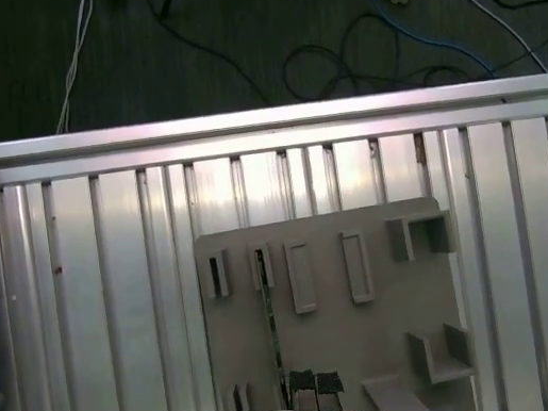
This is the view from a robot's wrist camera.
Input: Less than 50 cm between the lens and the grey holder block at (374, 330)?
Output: Yes
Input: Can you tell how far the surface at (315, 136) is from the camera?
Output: Around 36.3 cm
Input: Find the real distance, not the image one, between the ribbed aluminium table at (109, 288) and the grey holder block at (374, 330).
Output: Around 22.4 cm
